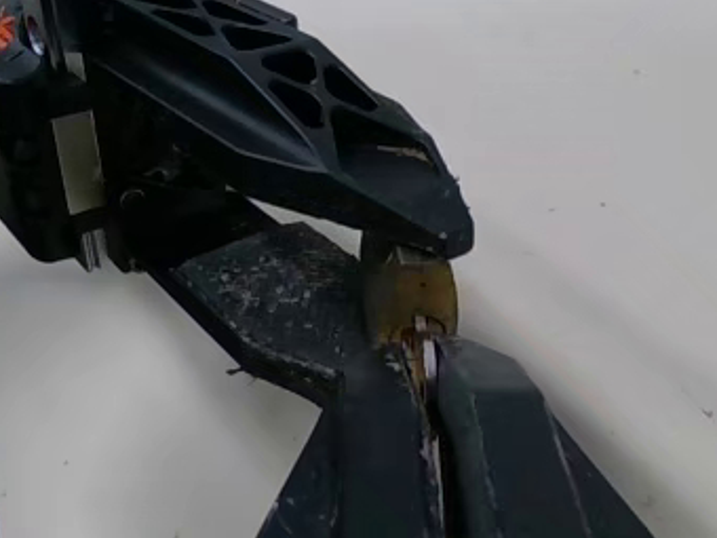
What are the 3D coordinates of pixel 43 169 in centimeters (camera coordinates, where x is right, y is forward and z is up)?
(-5.7, 14.8, 1.8)

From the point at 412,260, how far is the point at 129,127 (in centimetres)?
6.3

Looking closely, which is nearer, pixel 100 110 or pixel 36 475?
pixel 100 110

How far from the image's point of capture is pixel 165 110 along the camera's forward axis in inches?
4.94

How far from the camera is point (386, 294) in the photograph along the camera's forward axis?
4.55 inches

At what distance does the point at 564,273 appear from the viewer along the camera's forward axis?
0.744ft

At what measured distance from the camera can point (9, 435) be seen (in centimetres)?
24.4

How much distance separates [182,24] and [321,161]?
4.3 cm

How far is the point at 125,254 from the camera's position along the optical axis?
0.161 metres

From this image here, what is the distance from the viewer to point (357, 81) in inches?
4.95

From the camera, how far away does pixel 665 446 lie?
18.4 cm

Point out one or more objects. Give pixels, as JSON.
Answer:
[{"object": "key", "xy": [416, 342]}]

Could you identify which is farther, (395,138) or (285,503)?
(395,138)

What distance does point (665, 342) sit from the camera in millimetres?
202

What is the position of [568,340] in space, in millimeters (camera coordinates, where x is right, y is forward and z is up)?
(53, 212, -18)

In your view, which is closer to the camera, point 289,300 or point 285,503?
point 285,503

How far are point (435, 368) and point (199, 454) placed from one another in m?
0.145

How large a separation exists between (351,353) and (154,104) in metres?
0.049
